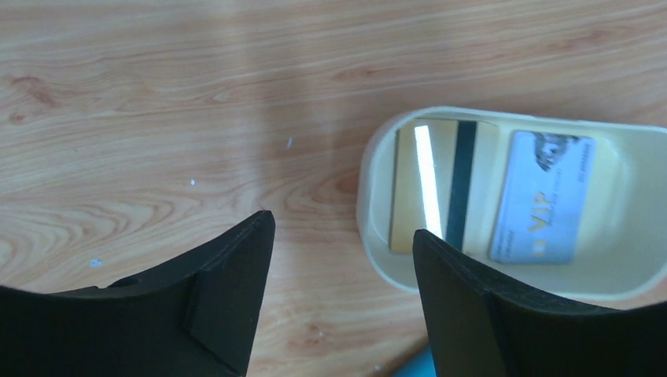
approx. length of the whitish VIP card seen at column 550, row 165:
9cm.
